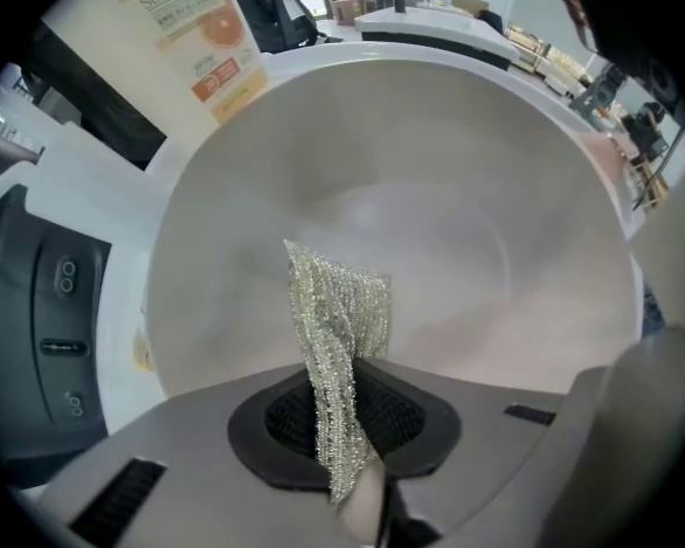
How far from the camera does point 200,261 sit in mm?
88

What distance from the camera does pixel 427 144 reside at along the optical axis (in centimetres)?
12.7

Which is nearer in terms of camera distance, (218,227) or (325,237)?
(218,227)

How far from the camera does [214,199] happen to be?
0.093m

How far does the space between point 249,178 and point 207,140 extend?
4.1 centimetres

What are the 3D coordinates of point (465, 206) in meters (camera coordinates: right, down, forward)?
(0.117, -0.065, 0.142)

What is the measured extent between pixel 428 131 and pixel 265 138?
133 mm

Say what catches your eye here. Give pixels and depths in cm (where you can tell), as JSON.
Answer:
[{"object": "scrubber", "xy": [337, 321]}, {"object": "pan", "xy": [459, 215], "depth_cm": 14.3}]

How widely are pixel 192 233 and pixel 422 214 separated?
0.177m

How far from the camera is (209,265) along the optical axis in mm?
92

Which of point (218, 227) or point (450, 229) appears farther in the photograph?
point (450, 229)

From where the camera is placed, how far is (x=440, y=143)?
12.3 centimetres

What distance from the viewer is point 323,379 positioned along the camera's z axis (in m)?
0.076

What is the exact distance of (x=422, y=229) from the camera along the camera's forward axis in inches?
5.83

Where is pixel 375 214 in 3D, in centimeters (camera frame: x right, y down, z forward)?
(3.1, -5.5, 15.5)

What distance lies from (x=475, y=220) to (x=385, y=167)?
9.8cm

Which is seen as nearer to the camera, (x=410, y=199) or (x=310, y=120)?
(x=310, y=120)

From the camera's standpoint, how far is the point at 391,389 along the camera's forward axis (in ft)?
0.218
